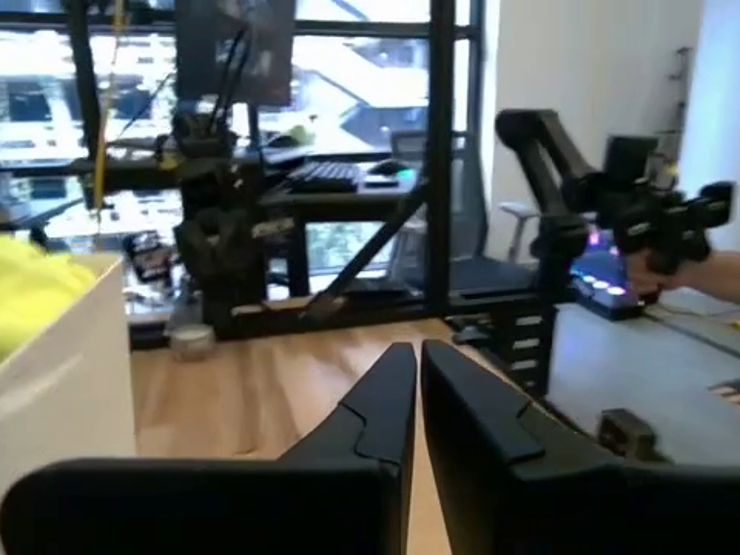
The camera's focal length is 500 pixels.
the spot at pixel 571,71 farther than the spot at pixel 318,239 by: 201 centimetres
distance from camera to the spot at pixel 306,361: 72 centimetres
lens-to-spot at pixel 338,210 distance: 107 centimetres
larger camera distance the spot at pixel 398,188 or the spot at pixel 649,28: the spot at pixel 649,28
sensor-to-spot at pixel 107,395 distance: 37 centimetres
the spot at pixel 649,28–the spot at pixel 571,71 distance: 54 centimetres
